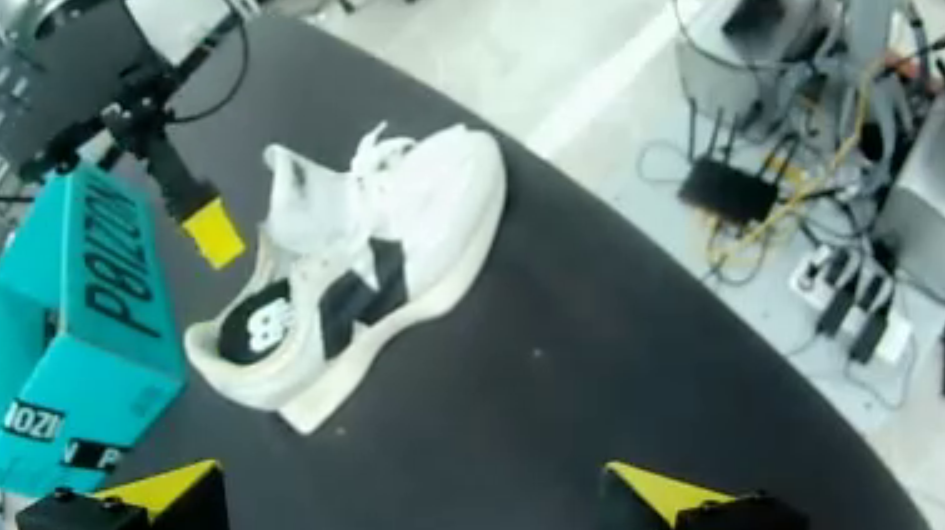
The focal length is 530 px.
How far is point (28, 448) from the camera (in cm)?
44.1
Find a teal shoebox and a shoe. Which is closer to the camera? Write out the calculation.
Teal shoebox: pixel (78, 351), depth ≈ 42.0 cm
Shoe: pixel (373, 246), depth ≈ 37.4 cm
Comparison: 37.4 < 42.0
Closer to the camera: shoe
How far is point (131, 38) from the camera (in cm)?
25.6
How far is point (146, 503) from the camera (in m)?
0.078
